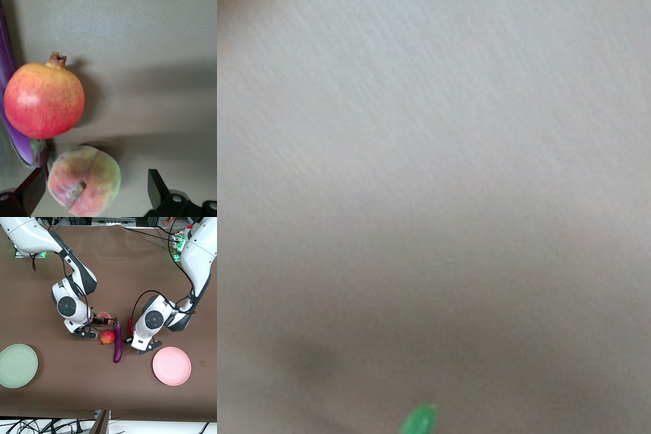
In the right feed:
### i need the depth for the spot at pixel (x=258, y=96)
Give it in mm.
The camera is 167 mm from the spot at pixel (x=258, y=96).

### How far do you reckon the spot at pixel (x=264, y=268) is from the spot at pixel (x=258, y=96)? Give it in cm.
I'd say 3.6 cm.

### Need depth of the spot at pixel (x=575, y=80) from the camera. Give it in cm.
The spot at pixel (x=575, y=80) sits about 16.8 cm away.

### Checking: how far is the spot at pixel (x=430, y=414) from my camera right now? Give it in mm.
Looks like 152 mm.

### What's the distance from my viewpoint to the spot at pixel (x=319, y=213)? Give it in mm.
169 mm from the camera.

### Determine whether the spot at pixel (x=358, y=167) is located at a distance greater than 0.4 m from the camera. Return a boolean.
false

